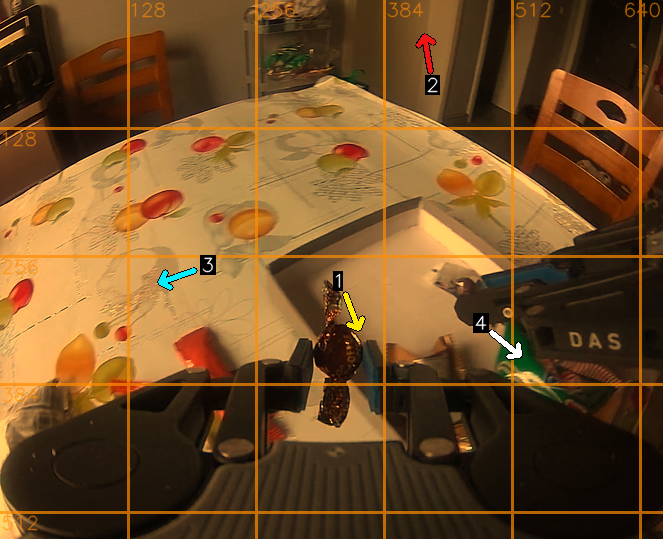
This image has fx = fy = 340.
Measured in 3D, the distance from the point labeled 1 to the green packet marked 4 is 13.8 cm.
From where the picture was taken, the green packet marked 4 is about 19.5 cm away.
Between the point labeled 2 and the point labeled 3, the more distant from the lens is the point labeled 2.
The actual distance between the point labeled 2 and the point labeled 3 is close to 247.1 cm.
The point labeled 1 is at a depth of 29.1 cm.
